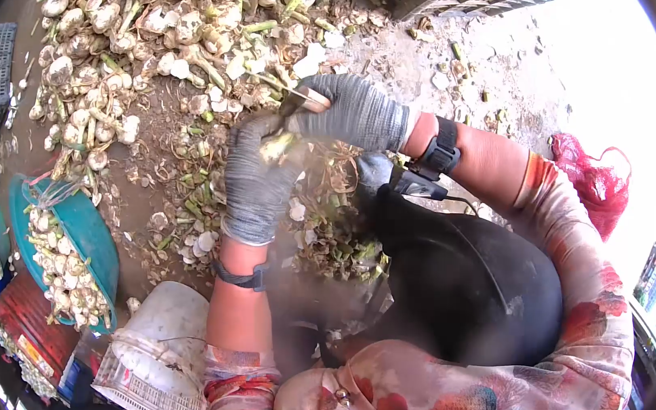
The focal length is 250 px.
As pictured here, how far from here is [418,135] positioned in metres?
0.230

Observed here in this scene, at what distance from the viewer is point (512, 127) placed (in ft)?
1.636

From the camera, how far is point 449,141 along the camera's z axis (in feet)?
0.741

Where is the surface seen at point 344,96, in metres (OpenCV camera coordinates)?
(0.016, -0.107, 0.230)

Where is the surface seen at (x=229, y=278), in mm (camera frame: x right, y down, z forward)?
(-108, 81, 251)

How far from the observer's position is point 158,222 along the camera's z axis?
0.489 metres

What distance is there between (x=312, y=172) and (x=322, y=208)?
0.261 feet

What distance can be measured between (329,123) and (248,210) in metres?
0.120

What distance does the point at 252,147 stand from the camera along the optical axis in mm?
241

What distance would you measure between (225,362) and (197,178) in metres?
0.346

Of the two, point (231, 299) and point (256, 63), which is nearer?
point (231, 299)

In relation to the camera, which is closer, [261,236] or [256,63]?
[261,236]

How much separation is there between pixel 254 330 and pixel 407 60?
0.537 m

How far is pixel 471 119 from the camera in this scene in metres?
0.484

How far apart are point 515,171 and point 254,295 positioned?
0.326 m

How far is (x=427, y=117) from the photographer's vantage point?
0.761ft

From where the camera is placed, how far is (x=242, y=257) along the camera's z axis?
254mm

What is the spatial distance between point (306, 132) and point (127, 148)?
0.474m

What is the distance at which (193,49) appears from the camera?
1.073 feet

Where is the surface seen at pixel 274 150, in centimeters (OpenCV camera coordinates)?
(-6.0, -6.1, 27.1)
